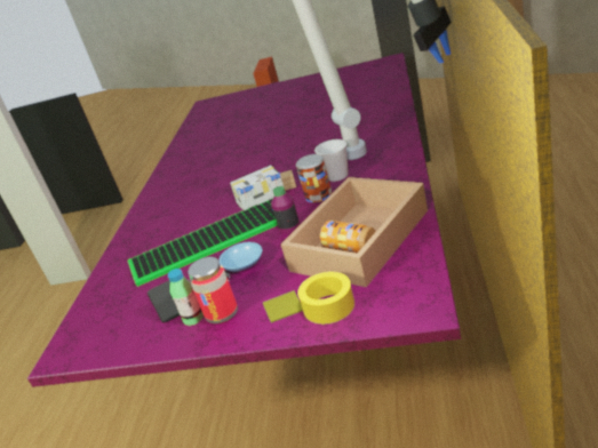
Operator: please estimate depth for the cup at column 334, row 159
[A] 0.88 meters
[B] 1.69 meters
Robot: [B] 1.69 meters
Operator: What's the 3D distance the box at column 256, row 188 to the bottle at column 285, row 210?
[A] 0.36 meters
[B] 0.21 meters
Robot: [B] 0.21 meters
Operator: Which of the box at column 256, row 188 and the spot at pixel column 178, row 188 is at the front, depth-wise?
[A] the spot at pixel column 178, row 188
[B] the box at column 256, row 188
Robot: [B] the box at column 256, row 188
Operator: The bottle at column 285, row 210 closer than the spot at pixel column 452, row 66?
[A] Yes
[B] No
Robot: [A] Yes
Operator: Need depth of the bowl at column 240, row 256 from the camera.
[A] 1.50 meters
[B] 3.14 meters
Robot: [A] 1.50 meters
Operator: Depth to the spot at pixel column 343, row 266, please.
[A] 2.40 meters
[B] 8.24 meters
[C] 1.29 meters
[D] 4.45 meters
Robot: [C] 1.29 meters
